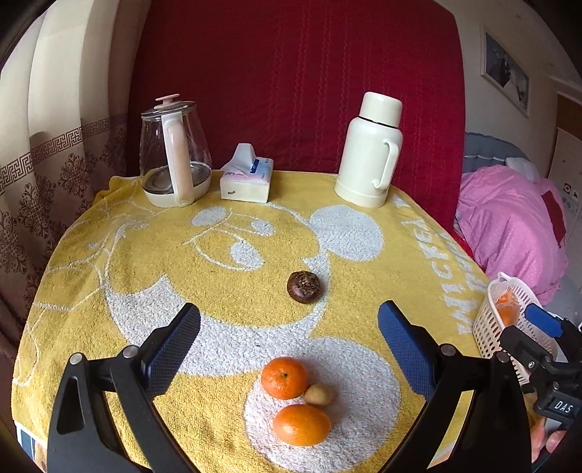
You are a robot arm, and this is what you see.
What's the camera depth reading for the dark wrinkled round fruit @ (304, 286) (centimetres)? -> 24.9 centimeters.
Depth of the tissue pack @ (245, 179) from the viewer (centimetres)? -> 39.9 centimeters.
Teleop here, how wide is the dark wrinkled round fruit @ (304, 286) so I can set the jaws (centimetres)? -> 4.0 centimeters.
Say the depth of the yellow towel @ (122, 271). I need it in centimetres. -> 24.2 centimeters.
